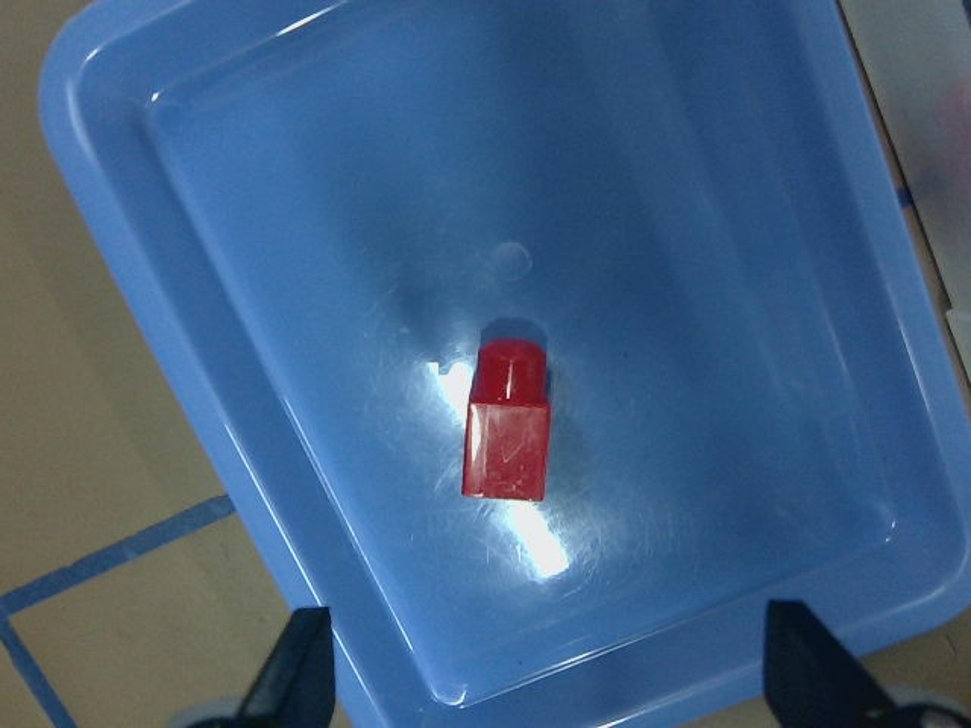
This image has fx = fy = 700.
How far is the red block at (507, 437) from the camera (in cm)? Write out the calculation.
Physical size ≈ 5.9 cm
Opposite edges: (503, 497), (515, 340)
Size in the image = sqrt((515 - 503)^2 + (497 - 340)^2) = 157 px
Distance = focal length * physical size / size in the image = 700 * 5.9 / 157 = 26.3 cm
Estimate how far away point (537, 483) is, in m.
0.257
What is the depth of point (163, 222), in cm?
26.1
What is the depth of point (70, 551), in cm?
30.1
